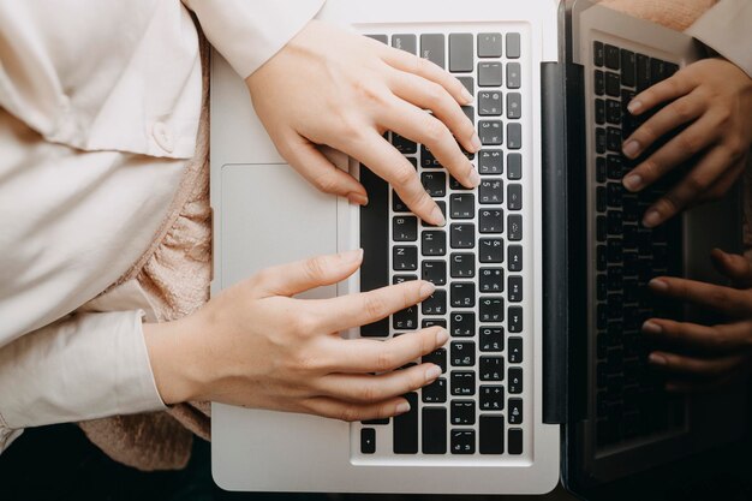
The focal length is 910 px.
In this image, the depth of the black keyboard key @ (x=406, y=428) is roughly 59 centimetres.
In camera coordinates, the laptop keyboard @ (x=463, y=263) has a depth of 58 centimetres.
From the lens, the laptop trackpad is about 59 centimetres away.
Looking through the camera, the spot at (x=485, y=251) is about 58 centimetres away.
